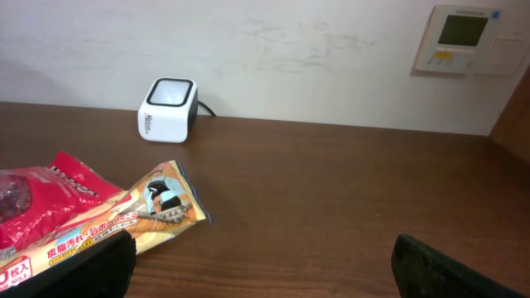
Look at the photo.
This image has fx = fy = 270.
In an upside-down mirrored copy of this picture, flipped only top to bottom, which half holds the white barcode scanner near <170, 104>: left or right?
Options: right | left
left
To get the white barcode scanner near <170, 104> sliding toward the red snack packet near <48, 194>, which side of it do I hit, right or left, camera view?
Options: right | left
right
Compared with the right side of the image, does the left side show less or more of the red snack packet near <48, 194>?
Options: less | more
more
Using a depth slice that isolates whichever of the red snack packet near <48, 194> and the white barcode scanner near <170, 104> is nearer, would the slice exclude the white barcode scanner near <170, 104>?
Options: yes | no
yes
